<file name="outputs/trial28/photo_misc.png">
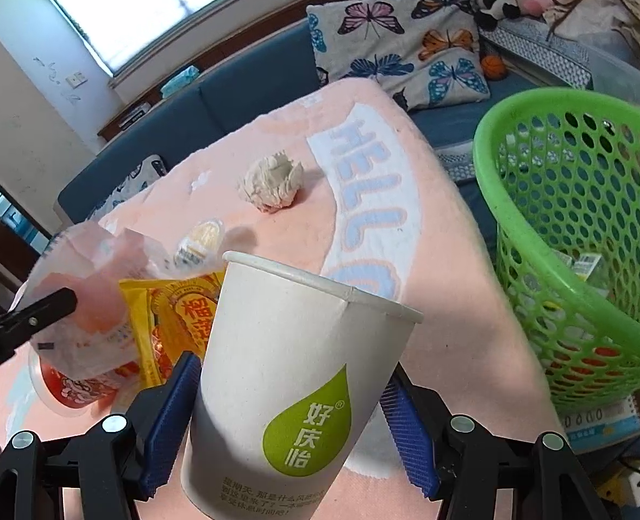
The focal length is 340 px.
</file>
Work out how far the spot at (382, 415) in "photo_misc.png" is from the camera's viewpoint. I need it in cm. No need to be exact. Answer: Around 17 cm.
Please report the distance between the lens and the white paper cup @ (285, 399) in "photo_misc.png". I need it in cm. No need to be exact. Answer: Around 8 cm.
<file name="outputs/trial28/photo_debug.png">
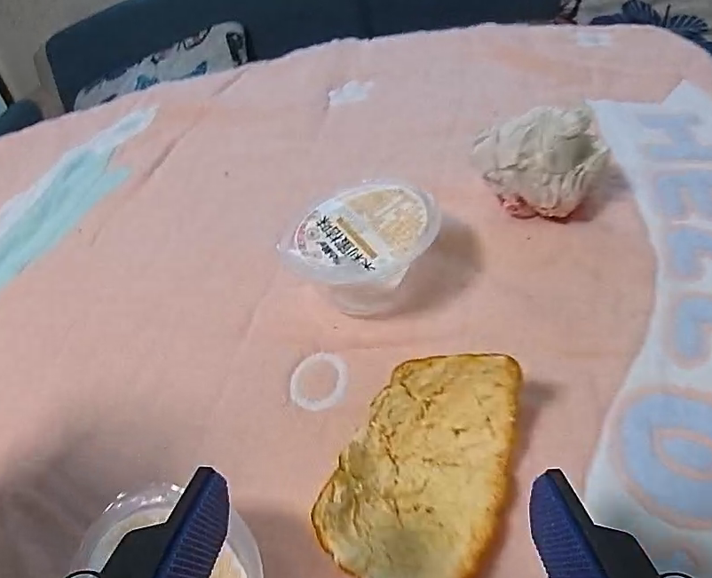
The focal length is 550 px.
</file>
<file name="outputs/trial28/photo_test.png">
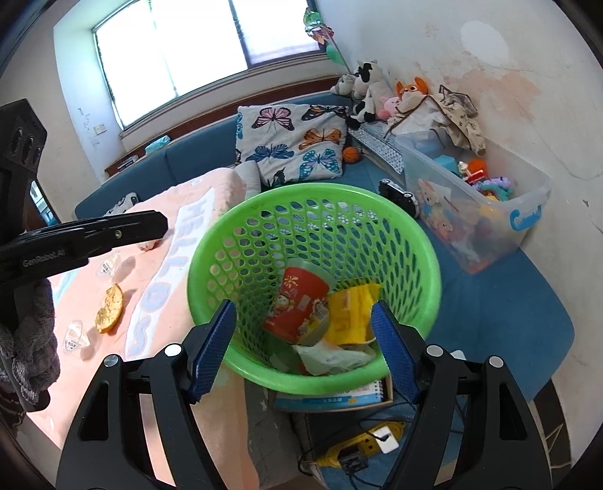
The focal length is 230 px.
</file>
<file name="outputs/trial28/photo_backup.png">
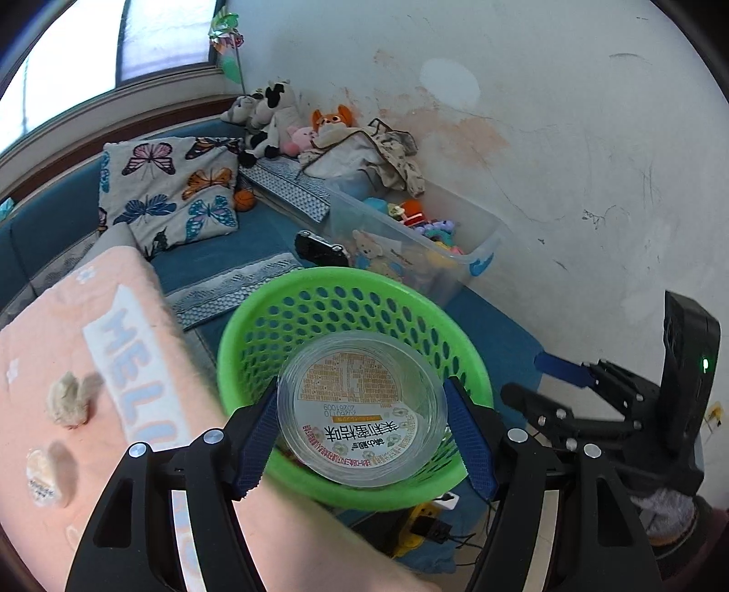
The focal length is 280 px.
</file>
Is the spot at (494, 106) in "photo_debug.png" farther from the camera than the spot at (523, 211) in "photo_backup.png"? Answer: No.
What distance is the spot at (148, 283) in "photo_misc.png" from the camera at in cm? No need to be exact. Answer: Around 20 cm.
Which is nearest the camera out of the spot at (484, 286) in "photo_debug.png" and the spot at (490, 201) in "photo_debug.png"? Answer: The spot at (484, 286) in "photo_debug.png".
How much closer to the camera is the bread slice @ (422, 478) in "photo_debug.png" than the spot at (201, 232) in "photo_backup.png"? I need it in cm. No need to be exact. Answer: 65 cm.
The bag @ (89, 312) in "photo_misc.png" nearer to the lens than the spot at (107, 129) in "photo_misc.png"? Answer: Yes.
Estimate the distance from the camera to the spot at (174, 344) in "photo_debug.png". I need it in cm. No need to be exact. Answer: Around 26 cm.
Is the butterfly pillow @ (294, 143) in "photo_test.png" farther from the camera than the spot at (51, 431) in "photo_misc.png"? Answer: Yes.
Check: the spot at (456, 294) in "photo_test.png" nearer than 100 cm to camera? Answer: Yes.
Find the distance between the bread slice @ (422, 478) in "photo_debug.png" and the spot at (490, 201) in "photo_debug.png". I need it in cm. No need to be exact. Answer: Around 16 cm.
